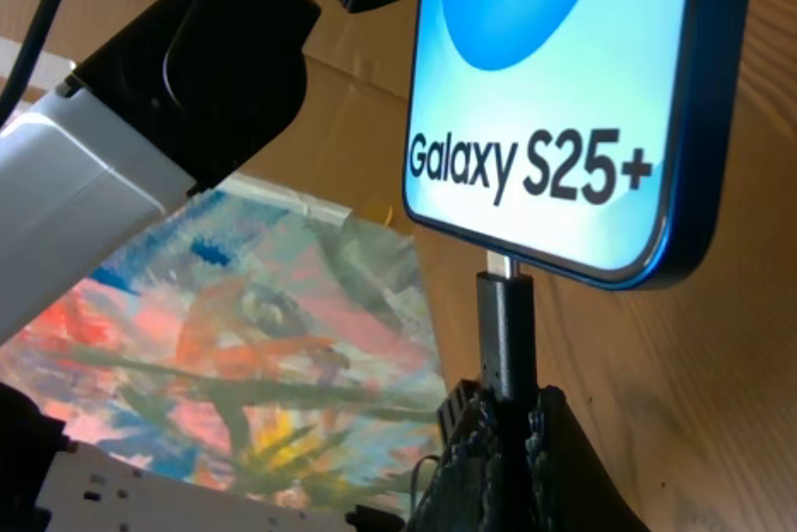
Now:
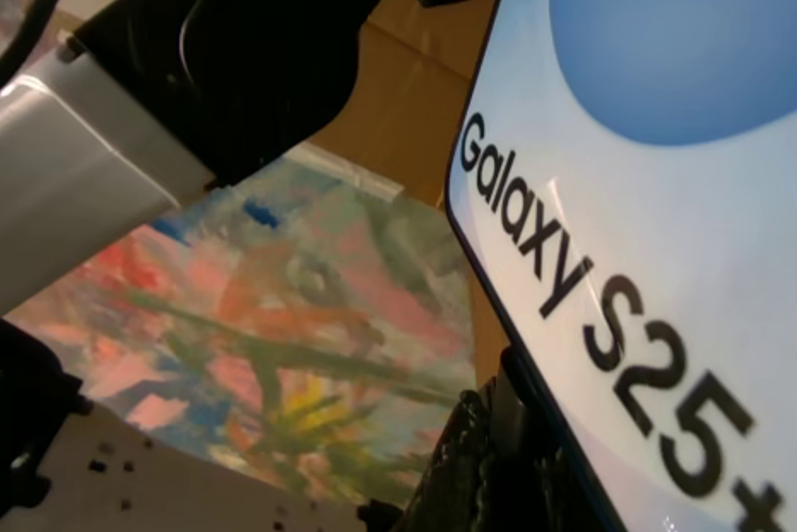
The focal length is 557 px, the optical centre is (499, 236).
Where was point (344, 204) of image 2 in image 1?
[294, 233]
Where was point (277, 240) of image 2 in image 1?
[229, 277]
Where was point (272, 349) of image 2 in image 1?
[235, 388]
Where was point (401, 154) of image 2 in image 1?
[345, 177]
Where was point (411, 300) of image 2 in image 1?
[371, 320]
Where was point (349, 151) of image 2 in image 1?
[294, 181]
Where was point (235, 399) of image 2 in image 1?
[201, 445]
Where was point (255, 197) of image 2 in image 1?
[202, 237]
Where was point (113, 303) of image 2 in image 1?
[60, 364]
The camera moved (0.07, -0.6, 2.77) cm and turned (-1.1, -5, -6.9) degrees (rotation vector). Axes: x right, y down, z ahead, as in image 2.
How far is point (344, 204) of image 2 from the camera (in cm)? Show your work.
In image 1: (294, 233)
Lens distortion: small
Corrected for the turn = (294, 233) rotated by (1.1, 5, 6.9) degrees = (350, 201)
Shift in x = 350 − 344 = 6 px, too small to triangulate
Estimated depth ≈ 87.8 cm
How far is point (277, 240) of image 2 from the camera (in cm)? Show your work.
In image 1: (229, 277)
Lens distortion: small
Corrected for the turn = (229, 277) rotated by (1.1, 5, 6.9) degrees = (285, 236)
Shift in x = 285 − 277 = 8 px, too small to triangulate
Estimated depth ≈ 91.1 cm
